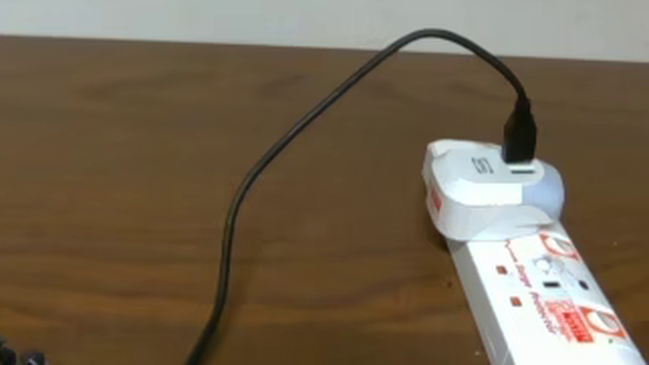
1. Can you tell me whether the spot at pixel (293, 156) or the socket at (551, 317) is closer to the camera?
The socket at (551, 317)
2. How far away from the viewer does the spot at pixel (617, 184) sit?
About 46.4 cm
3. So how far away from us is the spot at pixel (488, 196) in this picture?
About 34.6 cm
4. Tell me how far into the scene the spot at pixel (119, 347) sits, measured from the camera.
About 31.3 cm
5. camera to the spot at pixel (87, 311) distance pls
About 33.1 cm
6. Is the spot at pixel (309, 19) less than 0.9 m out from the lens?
Yes
